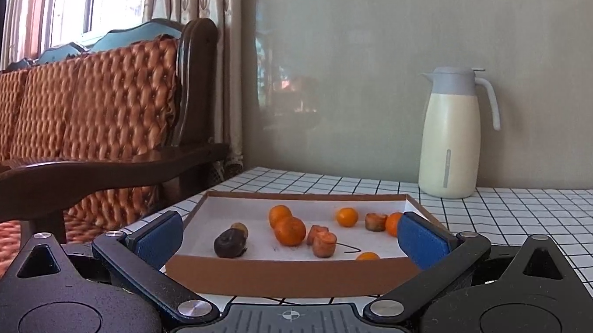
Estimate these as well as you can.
### To crop the round orange fruit at 280,211 out of this picture while leaving the cream thermos jug in, which edge, right or left, should the crop come from?
Left

### A hand reaching in from which edge of the photo is more likely to knock the cream thermos jug, right or left?
Right

### If the robot must leave behind whichever item appears nearer the bottom of the photo, which of the round orange fruit at 280,211 or the cream thermos jug does it take?
The cream thermos jug

### If the camera focused exactly on the dark fruit at 229,244, would the cream thermos jug be blurred because it lies in front of the focus or behind the focus?
Behind the focus

